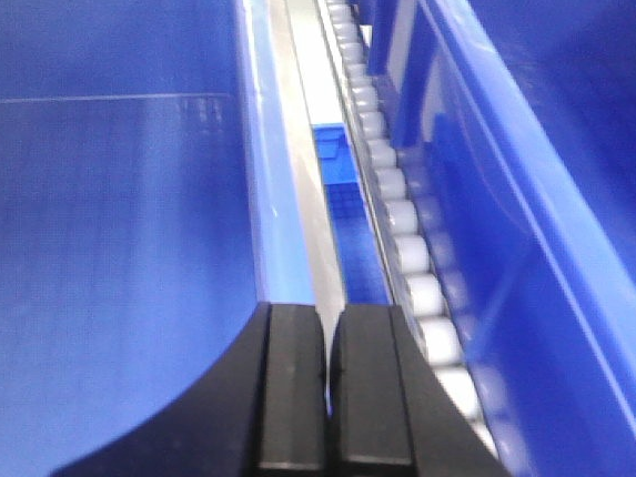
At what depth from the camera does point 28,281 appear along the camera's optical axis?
1.196ft

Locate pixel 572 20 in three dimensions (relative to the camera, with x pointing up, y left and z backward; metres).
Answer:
(0.204, -0.237, -0.512)

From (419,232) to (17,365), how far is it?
29.5cm

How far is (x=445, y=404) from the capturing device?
0.088 metres

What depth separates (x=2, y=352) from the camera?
0.333 m

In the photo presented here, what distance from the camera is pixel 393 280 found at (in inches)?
16.65

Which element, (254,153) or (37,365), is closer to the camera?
(254,153)

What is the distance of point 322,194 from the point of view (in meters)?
0.395

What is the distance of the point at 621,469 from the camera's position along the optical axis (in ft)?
0.595

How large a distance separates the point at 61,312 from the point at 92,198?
97 mm

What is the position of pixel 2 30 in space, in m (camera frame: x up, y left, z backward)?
(0.157, 0.237, -0.408)

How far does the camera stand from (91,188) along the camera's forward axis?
1.362 feet

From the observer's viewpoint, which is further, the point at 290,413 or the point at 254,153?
the point at 254,153

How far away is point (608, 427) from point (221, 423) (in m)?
0.158

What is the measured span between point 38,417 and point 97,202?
0.526 feet

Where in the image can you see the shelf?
(303, 113)

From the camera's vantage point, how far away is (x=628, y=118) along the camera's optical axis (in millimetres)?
499

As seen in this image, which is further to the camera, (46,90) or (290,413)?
(46,90)
